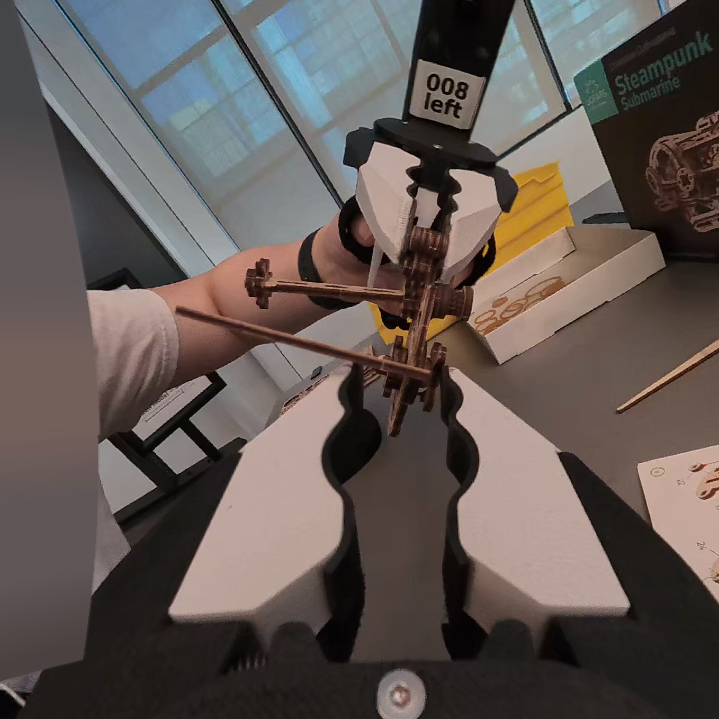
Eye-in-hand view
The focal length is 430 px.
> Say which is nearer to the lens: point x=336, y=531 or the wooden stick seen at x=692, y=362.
point x=336, y=531
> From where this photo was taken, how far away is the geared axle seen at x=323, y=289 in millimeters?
about 153 millimeters
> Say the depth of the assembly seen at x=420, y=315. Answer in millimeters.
about 143 millimeters
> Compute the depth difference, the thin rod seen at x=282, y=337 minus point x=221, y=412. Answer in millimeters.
about -2641 millimeters
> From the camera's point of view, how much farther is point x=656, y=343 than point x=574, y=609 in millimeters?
about 220 millimeters
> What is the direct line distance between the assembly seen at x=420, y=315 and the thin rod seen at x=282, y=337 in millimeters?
about 46 millimeters
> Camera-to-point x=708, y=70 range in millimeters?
about 243 millimeters
